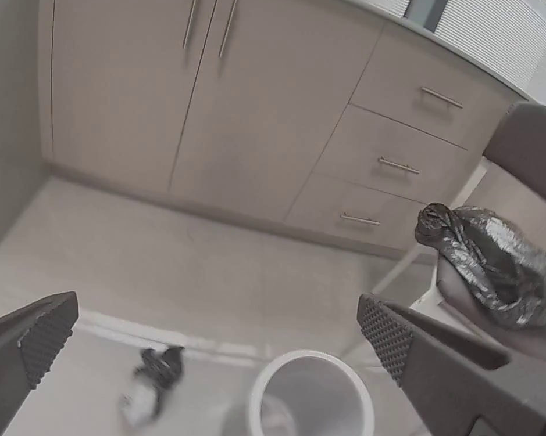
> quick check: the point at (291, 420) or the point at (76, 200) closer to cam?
The point at (291, 420).
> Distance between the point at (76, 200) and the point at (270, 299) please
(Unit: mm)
688 millimetres.
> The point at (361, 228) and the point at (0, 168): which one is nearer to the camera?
The point at (0, 168).
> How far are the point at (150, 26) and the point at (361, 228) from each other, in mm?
892 millimetres.
